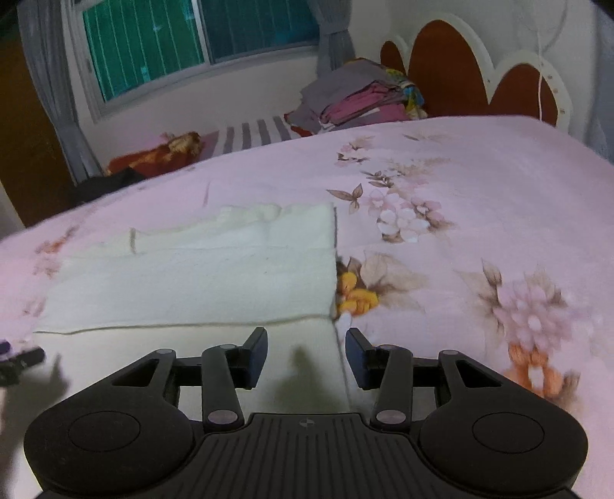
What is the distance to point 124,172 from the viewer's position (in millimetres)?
995

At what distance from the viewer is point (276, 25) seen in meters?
1.321

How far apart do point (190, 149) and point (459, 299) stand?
129.8 centimetres

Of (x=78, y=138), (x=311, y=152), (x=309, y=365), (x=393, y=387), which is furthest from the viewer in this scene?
(x=78, y=138)

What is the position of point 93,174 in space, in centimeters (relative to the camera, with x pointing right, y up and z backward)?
(-146.0, 62.4, -147.1)

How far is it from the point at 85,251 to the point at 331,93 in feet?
4.321

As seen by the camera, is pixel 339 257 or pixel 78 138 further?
pixel 78 138

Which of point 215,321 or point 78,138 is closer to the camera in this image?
point 215,321

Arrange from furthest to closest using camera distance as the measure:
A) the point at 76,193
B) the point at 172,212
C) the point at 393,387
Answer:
the point at 76,193 → the point at 172,212 → the point at 393,387

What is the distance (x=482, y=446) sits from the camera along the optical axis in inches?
1.62

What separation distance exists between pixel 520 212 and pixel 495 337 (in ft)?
0.642

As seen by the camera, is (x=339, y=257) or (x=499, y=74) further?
(x=499, y=74)

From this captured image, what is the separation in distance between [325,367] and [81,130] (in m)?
2.156

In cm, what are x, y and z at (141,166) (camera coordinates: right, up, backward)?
(-76.0, 45.2, -109.3)

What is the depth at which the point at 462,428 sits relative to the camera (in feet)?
0.157

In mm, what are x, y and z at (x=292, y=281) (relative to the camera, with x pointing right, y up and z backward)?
(-13, -14, -249)

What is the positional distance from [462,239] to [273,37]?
184.2 centimetres

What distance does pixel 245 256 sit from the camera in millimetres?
279

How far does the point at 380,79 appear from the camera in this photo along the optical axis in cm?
110.6

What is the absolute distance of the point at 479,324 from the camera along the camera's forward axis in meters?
0.189

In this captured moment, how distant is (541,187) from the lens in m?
0.308

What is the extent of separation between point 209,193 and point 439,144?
38.9cm

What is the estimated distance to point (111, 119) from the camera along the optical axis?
138.6 cm
